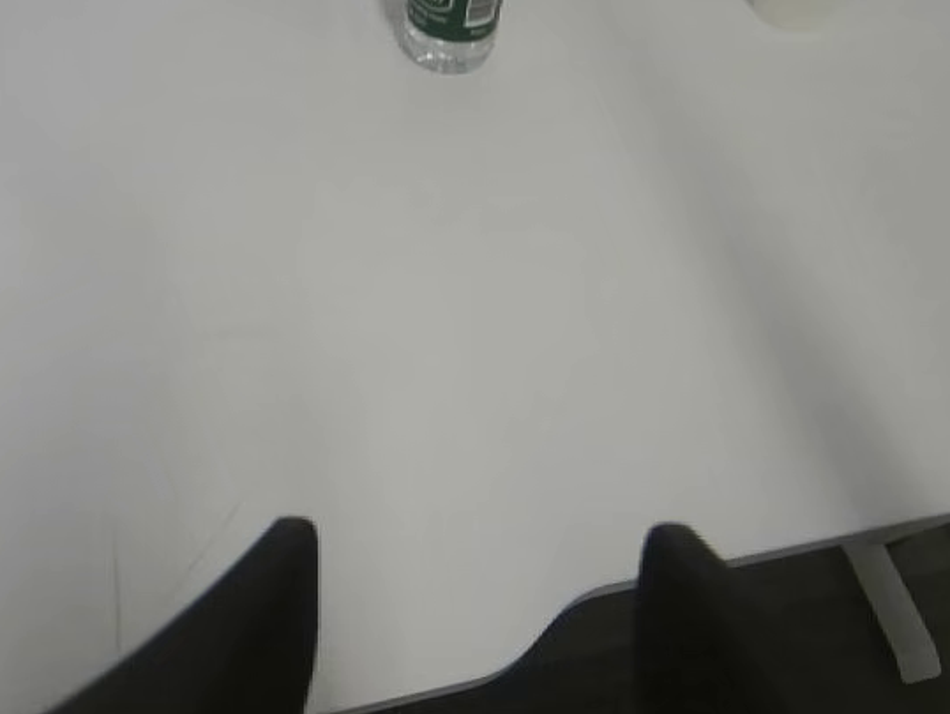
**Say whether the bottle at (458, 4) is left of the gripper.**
Yes

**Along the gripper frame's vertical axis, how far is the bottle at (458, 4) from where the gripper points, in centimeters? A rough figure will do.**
Up: 7 centimeters

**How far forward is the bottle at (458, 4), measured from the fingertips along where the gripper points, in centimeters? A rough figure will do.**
41 centimeters

